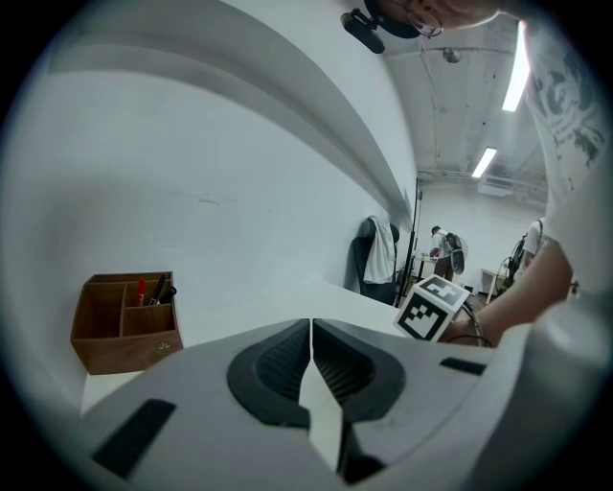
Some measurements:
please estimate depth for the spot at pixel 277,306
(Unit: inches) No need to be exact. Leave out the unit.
17

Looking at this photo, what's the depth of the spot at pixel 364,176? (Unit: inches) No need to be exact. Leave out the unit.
35

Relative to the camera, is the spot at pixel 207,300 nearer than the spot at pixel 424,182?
yes

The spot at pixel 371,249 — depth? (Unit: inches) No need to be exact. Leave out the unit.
34

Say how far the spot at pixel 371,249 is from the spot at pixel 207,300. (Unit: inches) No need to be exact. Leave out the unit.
34

